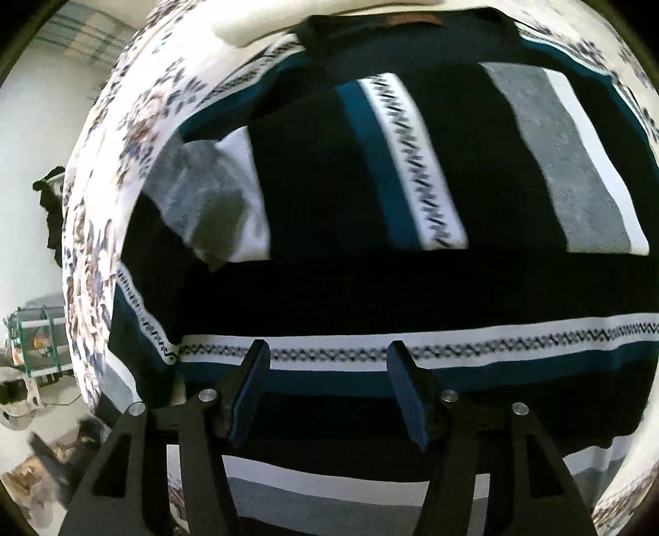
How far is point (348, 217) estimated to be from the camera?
0.468ft

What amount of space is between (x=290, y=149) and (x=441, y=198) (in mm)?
94

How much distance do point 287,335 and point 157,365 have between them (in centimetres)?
14.3

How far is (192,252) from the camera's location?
0.571ft

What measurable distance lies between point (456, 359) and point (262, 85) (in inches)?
9.26

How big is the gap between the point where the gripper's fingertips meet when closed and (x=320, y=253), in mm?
53

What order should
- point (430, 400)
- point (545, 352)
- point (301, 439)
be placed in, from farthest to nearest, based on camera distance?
point (301, 439), point (545, 352), point (430, 400)

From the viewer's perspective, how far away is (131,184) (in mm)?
233

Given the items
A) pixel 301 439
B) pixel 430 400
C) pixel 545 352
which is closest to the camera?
pixel 430 400

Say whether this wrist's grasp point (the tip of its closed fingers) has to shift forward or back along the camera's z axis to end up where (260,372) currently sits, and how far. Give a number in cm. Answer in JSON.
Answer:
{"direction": "back", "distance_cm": 3.4}

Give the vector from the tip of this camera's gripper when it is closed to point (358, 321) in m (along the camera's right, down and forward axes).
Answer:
(0.014, -0.010, 0.014)

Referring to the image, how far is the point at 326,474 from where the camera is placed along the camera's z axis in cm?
14.7

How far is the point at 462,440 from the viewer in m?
0.05

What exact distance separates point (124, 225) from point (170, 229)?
136mm

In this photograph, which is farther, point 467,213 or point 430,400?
point 467,213

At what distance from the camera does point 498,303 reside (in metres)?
0.12

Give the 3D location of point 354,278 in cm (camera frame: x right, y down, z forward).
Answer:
(1.2, 0.2, 14.3)

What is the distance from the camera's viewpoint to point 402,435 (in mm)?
132

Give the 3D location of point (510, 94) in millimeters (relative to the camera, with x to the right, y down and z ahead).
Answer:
(119, -120, 109)

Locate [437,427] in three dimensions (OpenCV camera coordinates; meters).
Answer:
(0.031, 0.045, 0.063)

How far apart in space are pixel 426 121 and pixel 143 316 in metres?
0.26

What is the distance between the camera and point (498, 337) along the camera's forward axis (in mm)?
119

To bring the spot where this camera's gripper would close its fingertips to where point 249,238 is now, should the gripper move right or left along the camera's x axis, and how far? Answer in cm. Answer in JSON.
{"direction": "left", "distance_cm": 5.5}

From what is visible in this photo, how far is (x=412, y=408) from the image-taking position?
0.255 feet

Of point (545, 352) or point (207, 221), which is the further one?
point (207, 221)

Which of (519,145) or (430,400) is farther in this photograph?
(519,145)

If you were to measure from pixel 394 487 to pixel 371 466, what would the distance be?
1.05 inches
